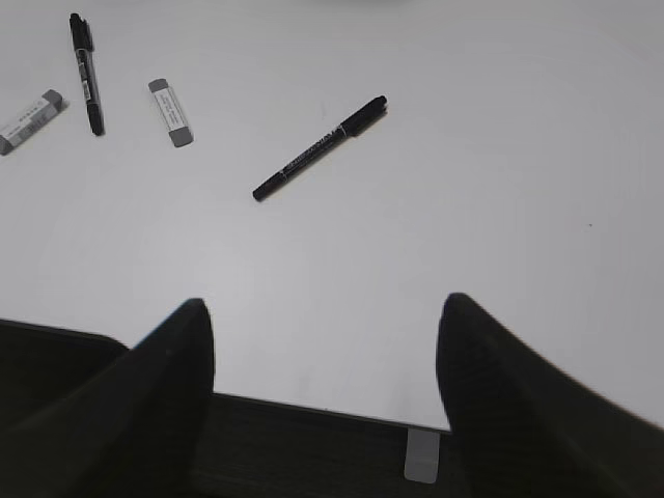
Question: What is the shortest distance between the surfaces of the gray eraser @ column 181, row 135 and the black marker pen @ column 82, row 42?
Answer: Approximately 3.9 centimeters

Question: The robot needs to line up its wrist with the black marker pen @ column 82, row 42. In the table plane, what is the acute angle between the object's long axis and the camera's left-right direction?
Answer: Approximately 72 degrees

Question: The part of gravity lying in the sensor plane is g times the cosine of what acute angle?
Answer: Approximately 64 degrees

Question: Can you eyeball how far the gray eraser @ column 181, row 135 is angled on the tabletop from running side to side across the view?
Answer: Approximately 65 degrees

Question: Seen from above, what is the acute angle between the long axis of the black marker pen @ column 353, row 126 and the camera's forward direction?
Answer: Approximately 47 degrees

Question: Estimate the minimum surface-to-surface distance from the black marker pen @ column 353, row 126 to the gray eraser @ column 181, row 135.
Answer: Approximately 7.4 centimeters

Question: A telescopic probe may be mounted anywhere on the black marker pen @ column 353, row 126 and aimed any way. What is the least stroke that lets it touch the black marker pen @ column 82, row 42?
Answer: Approximately 13.6 centimeters

